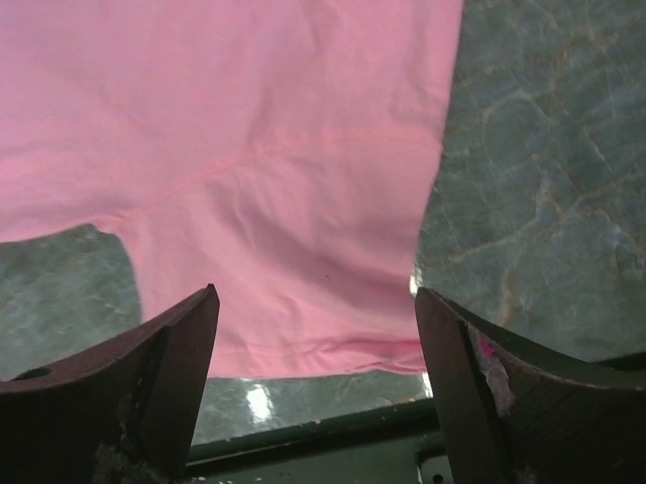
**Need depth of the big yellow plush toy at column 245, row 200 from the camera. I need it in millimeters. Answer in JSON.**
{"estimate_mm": null}

